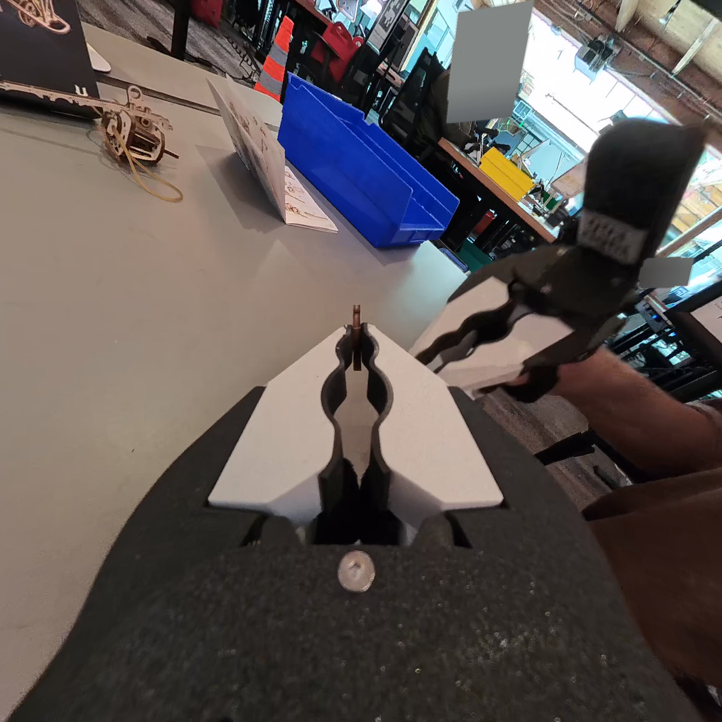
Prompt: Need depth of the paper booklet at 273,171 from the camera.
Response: roughly 33 cm

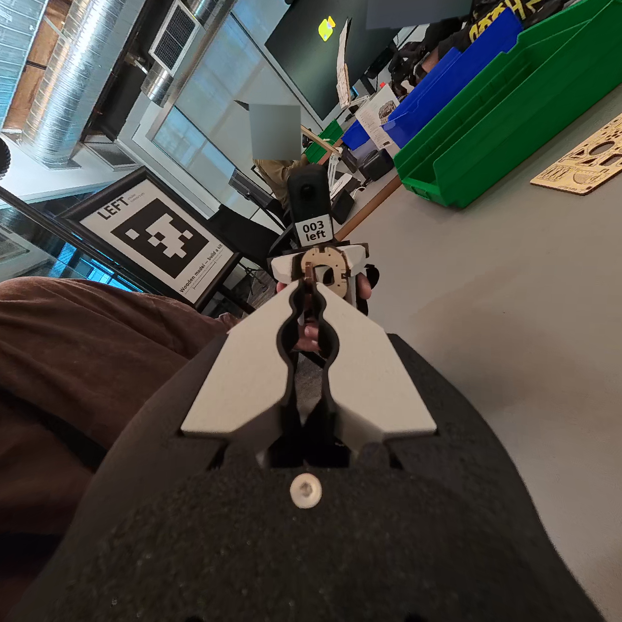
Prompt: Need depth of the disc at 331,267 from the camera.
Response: roughly 15 cm

